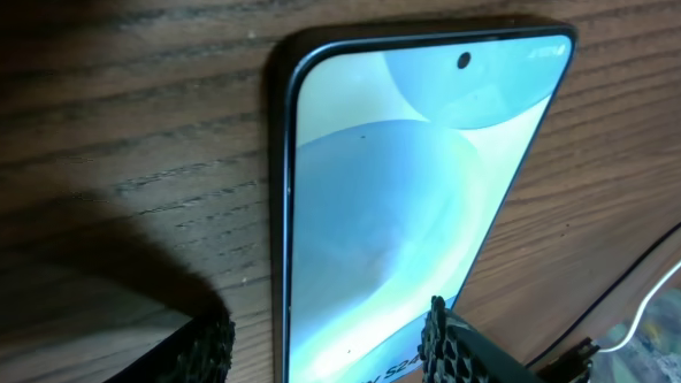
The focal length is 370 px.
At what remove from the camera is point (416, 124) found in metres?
0.078

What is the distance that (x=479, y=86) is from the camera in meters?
0.081

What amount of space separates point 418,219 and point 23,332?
0.294 feet

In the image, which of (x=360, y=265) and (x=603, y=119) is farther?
(x=603, y=119)

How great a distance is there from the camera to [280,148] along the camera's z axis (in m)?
0.067

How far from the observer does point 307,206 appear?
7.6 cm

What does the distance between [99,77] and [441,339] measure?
8.5cm

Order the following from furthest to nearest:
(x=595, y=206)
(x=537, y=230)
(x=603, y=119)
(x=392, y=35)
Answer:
(x=595, y=206)
(x=537, y=230)
(x=603, y=119)
(x=392, y=35)

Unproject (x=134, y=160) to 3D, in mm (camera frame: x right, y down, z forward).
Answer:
(-35, -5, 62)

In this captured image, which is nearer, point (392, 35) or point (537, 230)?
point (392, 35)

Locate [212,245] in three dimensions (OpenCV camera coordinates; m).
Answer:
(-0.028, 0.012, 0.081)

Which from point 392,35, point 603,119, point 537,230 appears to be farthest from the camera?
point 537,230

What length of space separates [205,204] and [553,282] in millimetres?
255

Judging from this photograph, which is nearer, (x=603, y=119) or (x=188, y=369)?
(x=188, y=369)

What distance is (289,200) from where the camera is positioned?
0.072 meters

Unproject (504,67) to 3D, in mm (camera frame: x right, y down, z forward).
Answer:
(35, -27, 81)

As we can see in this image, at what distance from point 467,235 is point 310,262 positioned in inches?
2.36

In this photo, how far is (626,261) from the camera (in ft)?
1.121

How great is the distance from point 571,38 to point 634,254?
344 mm

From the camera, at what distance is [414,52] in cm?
6.7

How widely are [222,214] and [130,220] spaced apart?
17mm

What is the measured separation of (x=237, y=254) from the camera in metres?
0.087

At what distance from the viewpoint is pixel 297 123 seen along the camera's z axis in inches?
2.49
